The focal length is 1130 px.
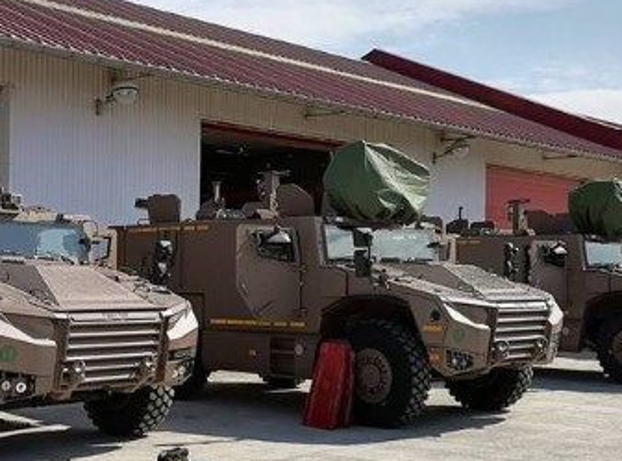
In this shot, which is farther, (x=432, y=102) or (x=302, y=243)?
(x=432, y=102)

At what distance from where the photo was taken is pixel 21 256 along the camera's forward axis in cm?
866

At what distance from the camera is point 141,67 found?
14.3 m

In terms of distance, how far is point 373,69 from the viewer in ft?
87.7

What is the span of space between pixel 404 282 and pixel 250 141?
9777 millimetres

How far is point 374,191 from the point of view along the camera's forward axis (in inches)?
419

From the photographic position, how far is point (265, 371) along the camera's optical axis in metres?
10.9

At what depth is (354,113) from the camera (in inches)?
702

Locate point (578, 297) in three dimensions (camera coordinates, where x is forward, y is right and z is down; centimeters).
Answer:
(1402, 331, 83)

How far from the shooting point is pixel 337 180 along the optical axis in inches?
422

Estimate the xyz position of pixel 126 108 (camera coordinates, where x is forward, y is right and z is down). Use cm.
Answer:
(1531, -249, -165)

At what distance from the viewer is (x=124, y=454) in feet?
26.9

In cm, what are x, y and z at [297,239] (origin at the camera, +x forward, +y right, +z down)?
(1079, -13, 9)

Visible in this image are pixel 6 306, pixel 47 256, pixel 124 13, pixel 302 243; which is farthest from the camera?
pixel 124 13

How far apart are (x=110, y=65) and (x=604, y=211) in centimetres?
652

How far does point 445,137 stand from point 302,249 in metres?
10.7

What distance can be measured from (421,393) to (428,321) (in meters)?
0.62

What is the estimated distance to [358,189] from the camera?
10.6m

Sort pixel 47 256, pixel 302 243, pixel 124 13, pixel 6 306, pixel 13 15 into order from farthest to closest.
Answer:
1. pixel 124 13
2. pixel 13 15
3. pixel 302 243
4. pixel 47 256
5. pixel 6 306

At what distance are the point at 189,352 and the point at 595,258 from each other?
7385 millimetres

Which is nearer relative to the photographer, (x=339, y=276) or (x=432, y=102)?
(x=339, y=276)

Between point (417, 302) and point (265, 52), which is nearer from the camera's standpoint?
point (417, 302)

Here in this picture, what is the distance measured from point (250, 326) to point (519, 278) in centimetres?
389
